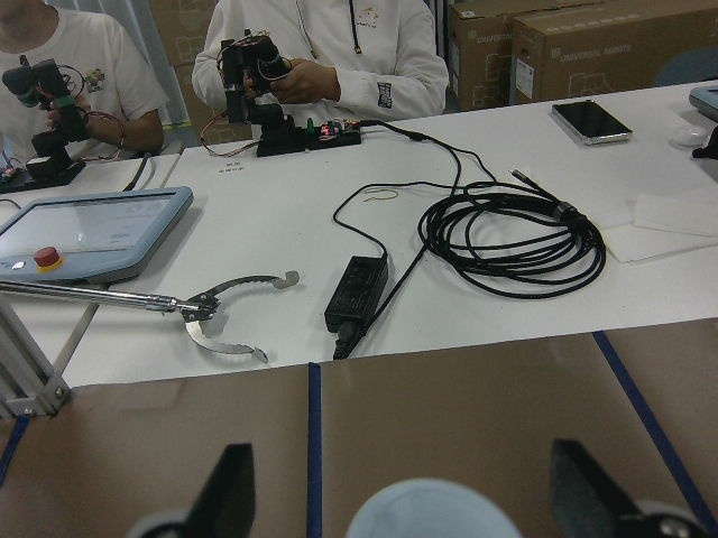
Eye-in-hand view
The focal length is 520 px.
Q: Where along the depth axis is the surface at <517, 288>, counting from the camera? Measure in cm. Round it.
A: 59
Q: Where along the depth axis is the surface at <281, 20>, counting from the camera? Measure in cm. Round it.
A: 119
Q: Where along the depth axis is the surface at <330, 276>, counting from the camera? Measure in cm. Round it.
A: 65
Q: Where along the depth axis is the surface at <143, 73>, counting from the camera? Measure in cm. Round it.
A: 127
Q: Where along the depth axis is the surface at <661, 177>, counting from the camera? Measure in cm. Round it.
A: 74
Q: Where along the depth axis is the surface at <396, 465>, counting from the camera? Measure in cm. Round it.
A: 36
